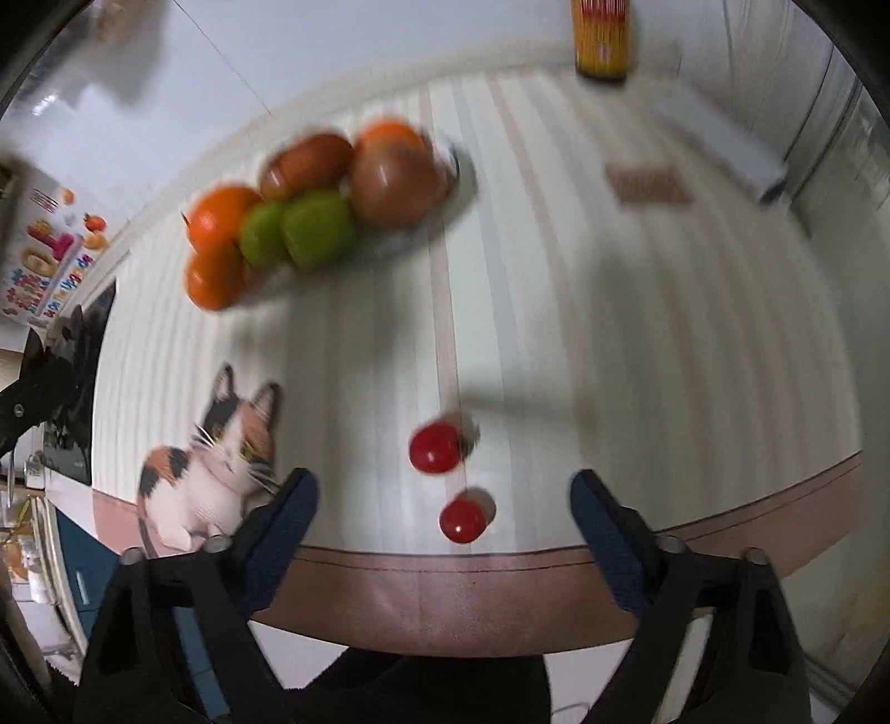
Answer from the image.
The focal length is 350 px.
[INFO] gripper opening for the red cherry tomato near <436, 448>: 3 centimeters
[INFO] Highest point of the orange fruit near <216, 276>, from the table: 7 centimeters
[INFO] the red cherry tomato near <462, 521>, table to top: 2 centimeters
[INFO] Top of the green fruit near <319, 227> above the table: 6 centimeters
